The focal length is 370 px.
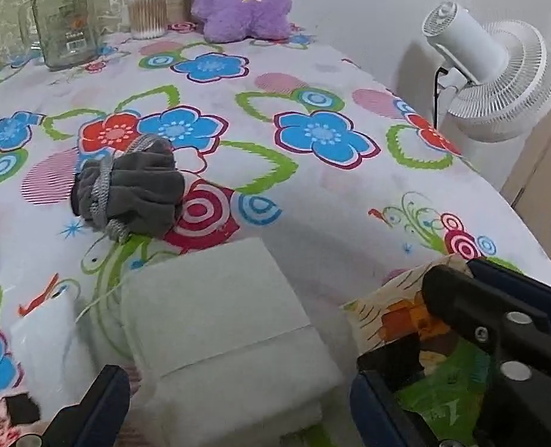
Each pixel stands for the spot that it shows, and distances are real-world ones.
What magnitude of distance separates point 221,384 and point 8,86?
48.3 cm

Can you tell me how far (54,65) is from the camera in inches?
14.97

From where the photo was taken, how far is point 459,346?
11.5 cm

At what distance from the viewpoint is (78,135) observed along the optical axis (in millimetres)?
269

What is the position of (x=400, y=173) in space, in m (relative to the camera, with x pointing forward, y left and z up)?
(0.259, -0.093, 0.039)

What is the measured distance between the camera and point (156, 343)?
128mm

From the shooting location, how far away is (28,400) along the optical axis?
11.6 centimetres

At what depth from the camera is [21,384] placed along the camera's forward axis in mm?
126

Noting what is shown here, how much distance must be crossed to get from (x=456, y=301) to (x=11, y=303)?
0.675 feet

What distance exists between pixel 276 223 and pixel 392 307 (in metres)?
0.094

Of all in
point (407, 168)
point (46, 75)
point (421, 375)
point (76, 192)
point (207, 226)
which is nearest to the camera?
point (421, 375)

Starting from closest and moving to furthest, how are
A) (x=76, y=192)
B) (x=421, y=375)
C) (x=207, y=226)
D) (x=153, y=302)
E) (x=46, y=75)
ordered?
(x=421, y=375)
(x=153, y=302)
(x=76, y=192)
(x=207, y=226)
(x=46, y=75)

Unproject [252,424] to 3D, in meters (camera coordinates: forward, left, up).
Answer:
(0.111, 0.007, -0.069)

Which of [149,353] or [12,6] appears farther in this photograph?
[12,6]

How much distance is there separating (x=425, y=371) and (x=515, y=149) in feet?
4.119

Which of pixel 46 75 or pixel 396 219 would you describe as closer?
pixel 396 219

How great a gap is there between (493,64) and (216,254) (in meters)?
0.670

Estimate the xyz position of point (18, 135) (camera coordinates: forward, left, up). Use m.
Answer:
(0.274, 0.234, 0.093)

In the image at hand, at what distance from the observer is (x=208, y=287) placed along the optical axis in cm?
14.9

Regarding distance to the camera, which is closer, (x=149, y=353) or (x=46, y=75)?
(x=149, y=353)

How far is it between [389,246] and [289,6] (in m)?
0.426

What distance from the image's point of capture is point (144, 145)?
0.199 meters

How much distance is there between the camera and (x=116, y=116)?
0.291 metres
